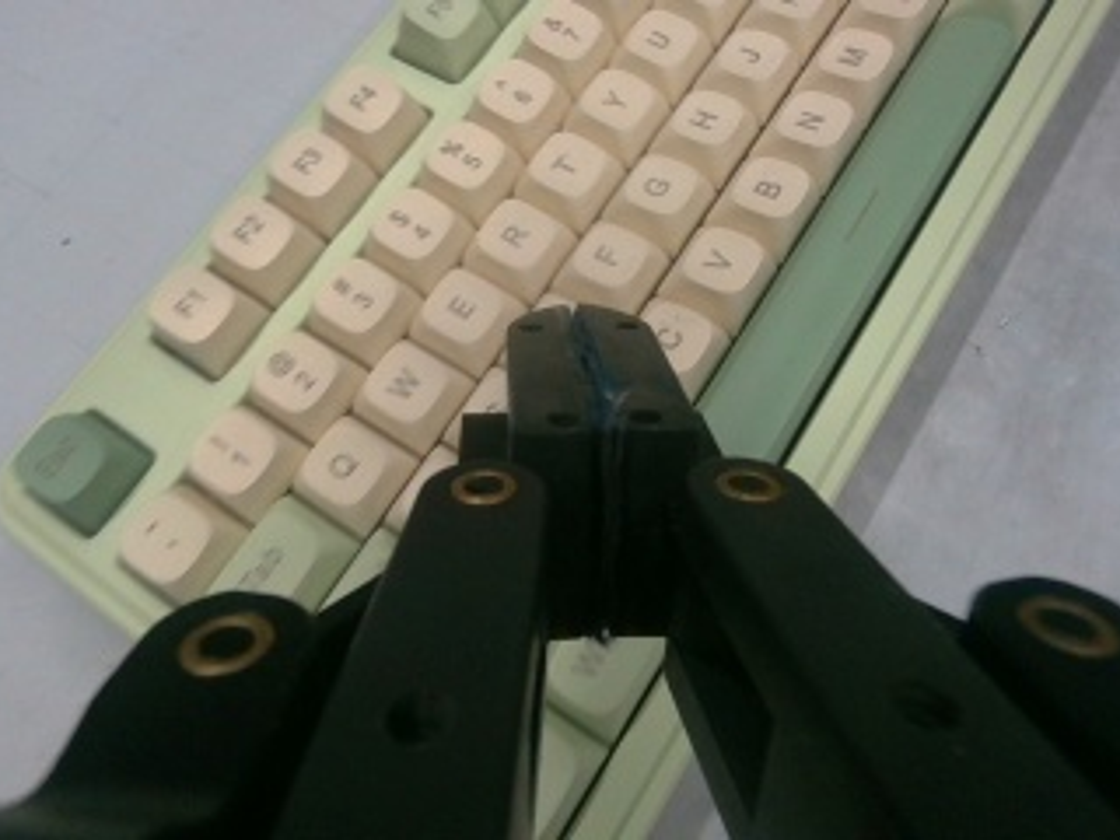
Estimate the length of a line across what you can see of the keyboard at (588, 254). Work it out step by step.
Physical span: about 19.7 cm
Edges: (87, 365), (1021, 160)
Apparent span = sqrt((1021 - 87)^2 + (365 - 160)^2) = 956 px
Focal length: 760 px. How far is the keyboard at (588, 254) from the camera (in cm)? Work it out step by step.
Distance = focal length * physical span / apparent span = 760 * 19.7 / 956 = 15.7 cm
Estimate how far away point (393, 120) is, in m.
0.162
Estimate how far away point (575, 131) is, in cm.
16.1
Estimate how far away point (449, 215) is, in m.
0.153
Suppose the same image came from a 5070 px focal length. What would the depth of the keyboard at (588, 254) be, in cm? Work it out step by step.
Distance = focal length * physical span / apparent span = 5070 * 19.7 / 956 = 104.5 cm
